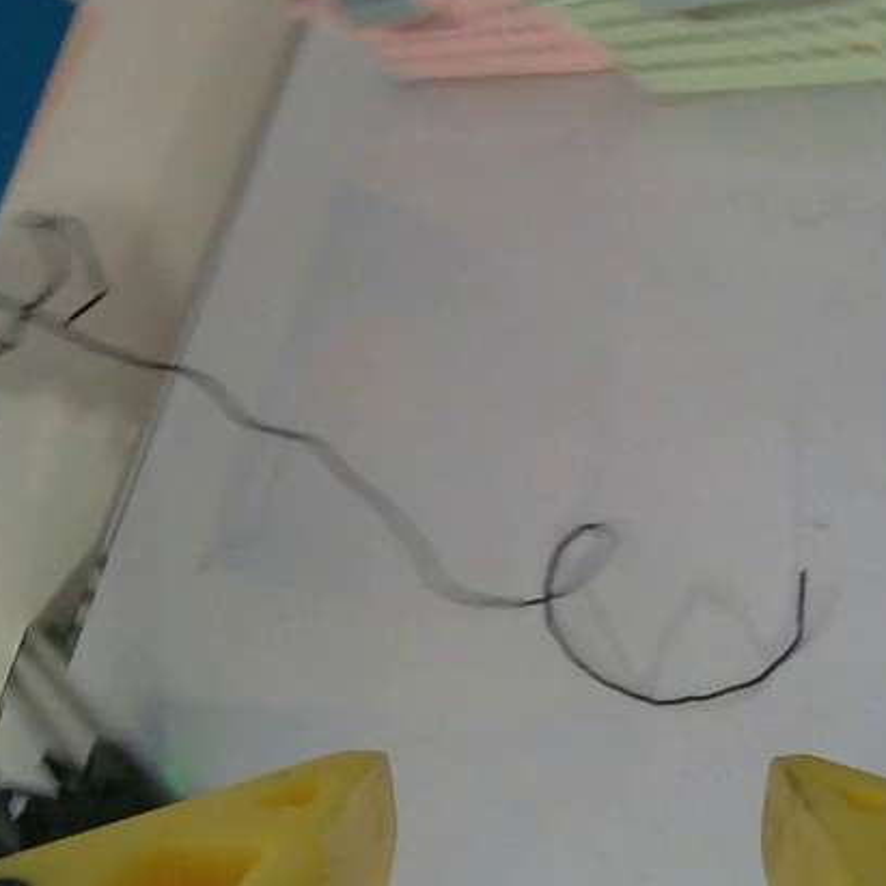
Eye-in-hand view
To come in line with the gripper, the pink basket seen at (477, 31) has to travel across the image to the right.
best vertical move in the frame to get closer to the pink basket seen at (477, 31): up
